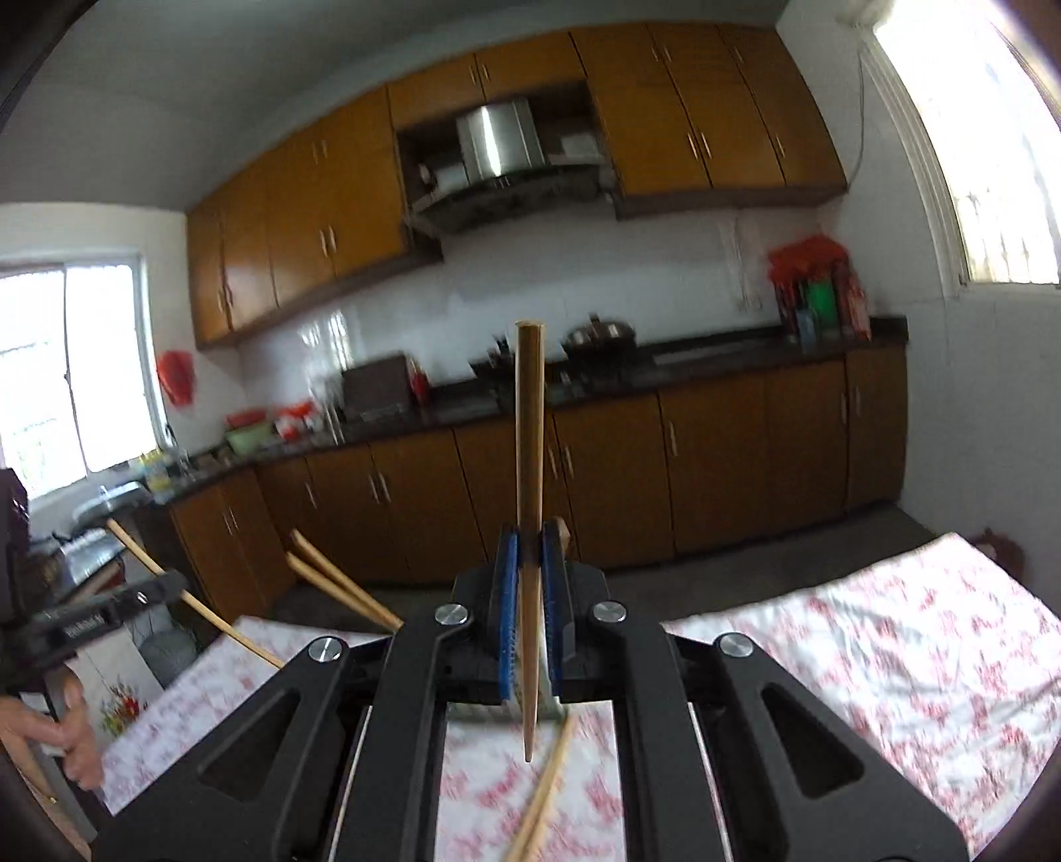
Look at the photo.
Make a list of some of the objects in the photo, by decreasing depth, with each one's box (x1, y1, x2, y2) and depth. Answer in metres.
- wooden cabinet: [186, 198, 231, 347]; 1.774 m
- wooden cabinet: [306, 446, 408, 584]; 1.694 m
- wooden cabinet: [218, 162, 277, 330]; 1.601 m
- wooden cabinet: [370, 430, 486, 584]; 1.569 m
- wooden cabinet: [455, 415, 579, 559]; 1.501 m
- wooden cabinet: [554, 395, 674, 568]; 1.443 m
- wooden cabinet: [659, 374, 770, 553]; 1.359 m
- wooden cabinet: [173, 485, 265, 622]; 1.346 m
- wooden cabinet: [387, 54, 485, 130]; 1.339 m
- silver range hood: [406, 98, 606, 238]; 1.339 m
- wooden cabinet: [593, 80, 710, 196]; 1.315 m
- wooden cabinet: [766, 360, 847, 533]; 1.277 m

